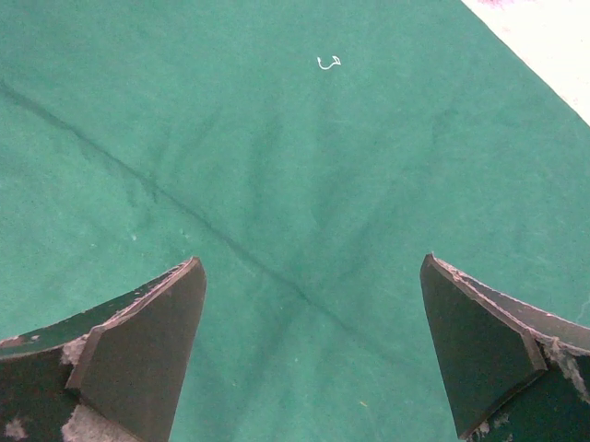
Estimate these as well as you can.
**Question:** Give me the direct distance from the surface at (528,200) to the surface at (238,136). Give it in cm. Format: JSON
**Answer:** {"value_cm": 25.7}

**Question:** Camera distance of the surface at (528,200)? Give it in cm. Format: JSON
**Answer:** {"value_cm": 34.1}

**Question:** What's the range from the camera to the surface at (276,272)? Give it in cm. Format: JSON
**Answer:** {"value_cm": 27.6}

**Question:** Find the distance between the surface at (97,100) and the camera. Give it in cm. Format: JSON
**Answer:** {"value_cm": 26.0}

